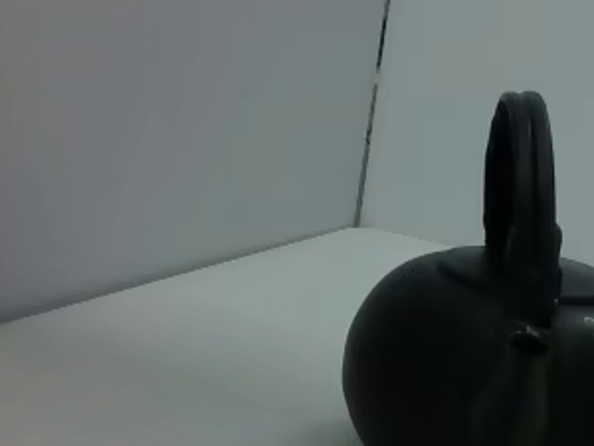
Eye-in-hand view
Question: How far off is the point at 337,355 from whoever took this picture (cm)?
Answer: 62.2 cm.

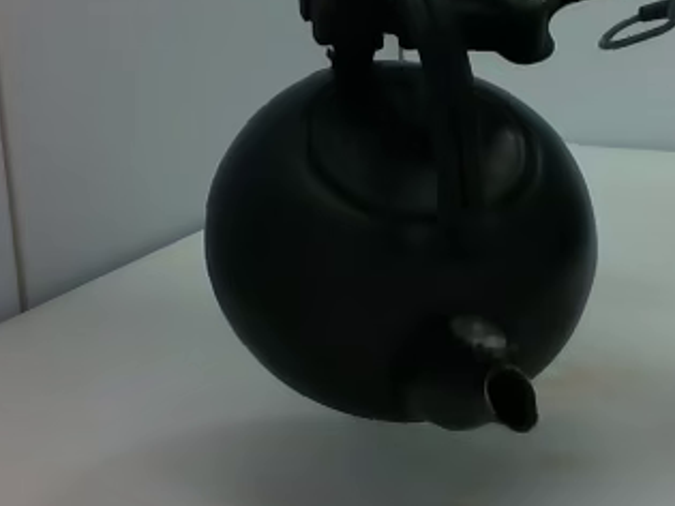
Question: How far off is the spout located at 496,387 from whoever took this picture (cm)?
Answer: 36.8 cm.

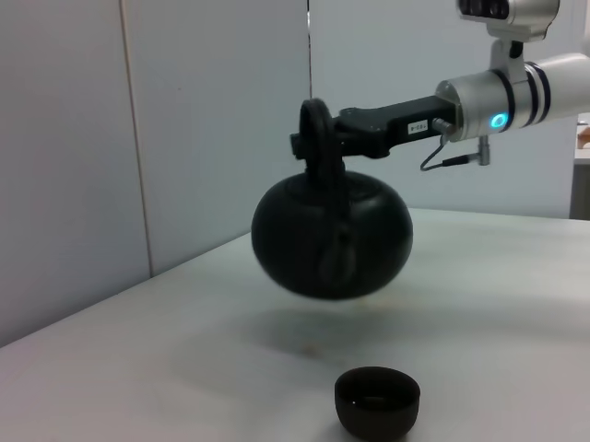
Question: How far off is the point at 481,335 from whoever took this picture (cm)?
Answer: 46.4 cm.

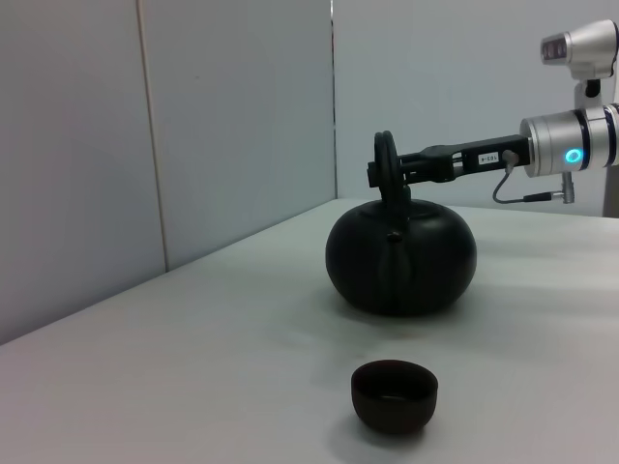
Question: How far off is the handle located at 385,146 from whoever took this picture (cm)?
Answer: 49.1 cm.

